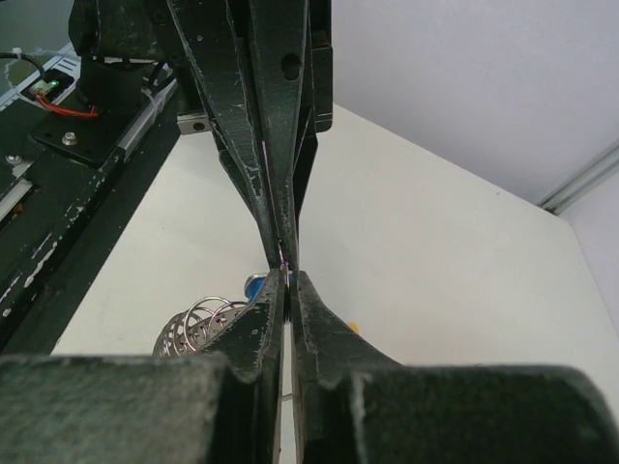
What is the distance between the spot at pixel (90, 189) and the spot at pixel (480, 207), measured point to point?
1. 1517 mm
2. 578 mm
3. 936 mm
2
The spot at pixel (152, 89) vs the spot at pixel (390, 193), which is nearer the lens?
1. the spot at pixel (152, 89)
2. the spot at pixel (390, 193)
1
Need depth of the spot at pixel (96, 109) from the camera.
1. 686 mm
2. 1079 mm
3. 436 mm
3
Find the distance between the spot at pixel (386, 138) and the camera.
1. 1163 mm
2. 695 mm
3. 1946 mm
2
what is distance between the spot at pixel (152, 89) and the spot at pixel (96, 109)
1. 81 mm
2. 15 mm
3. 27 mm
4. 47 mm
1
